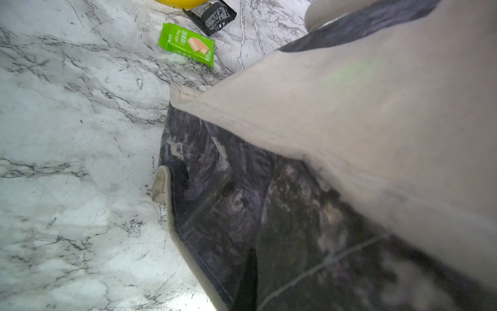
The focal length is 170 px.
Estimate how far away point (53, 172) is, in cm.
19.2
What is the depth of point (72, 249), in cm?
18.4
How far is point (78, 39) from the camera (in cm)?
22.8
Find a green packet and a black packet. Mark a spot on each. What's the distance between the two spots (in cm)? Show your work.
Green packet: at (180, 41), depth ≈ 26.5 cm
Black packet: at (213, 14), depth ≈ 29.2 cm
Gap in the image plane ≈ 7.4 cm
Depth gap = 29.2 - 26.5 = 2.7 cm
Total distance = √(gap in the image plane² + depth gap²) = √(7.4² + 2.7²) = 7.9 cm
